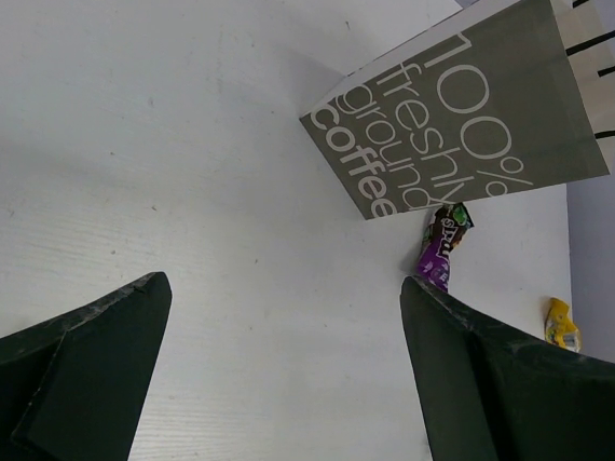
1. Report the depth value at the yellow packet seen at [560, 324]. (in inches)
26.9 inches
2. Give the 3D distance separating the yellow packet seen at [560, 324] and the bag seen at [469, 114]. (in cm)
53.2 centimetres
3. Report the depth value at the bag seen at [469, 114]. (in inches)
12.0 inches
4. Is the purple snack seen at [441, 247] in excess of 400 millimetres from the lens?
Yes
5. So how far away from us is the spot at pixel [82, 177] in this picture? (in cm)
27.9 centimetres
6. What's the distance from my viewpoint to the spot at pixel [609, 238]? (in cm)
79.4 centimetres
